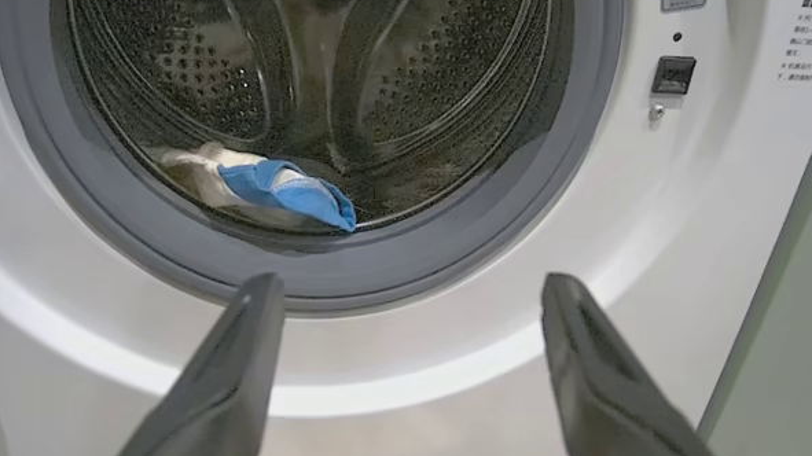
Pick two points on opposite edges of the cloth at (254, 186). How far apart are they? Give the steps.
Actual size ≈ 13.5 cm
Opposite edges: (159, 162), (355, 212)
Size in pixels = √((355 − 159)² + (212 − 162)²) = 202 px
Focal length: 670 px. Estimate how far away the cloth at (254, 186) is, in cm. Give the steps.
Distance from the camera = focal length × actual size / size in pixels = 670 × 13.5 / 202 = 44.8 cm
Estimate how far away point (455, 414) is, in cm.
47.2
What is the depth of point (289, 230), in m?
0.466
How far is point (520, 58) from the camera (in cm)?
39.3
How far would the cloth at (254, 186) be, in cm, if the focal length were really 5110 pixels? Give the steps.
Distance from the camera = focal length × actual size / size in pixels = 5110 × 13.5 / 202 = 341.5 cm
